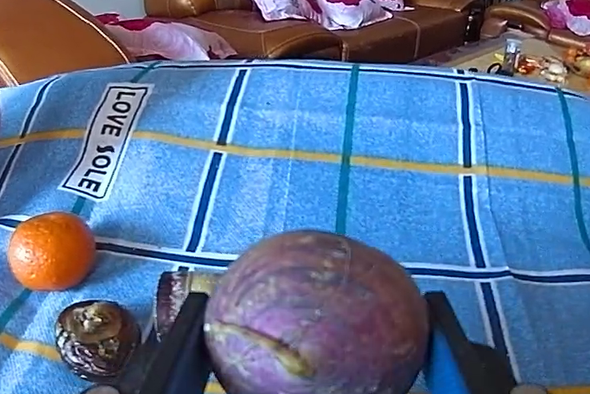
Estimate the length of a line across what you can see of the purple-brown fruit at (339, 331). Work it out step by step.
Actual size ≈ 4.5 cm
Endpoints: (205, 331), (428, 331)
Apparent size = 428 − 205 = 223 px
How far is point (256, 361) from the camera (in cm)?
8.6
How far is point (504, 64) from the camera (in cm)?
169.8
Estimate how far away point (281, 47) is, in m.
1.888
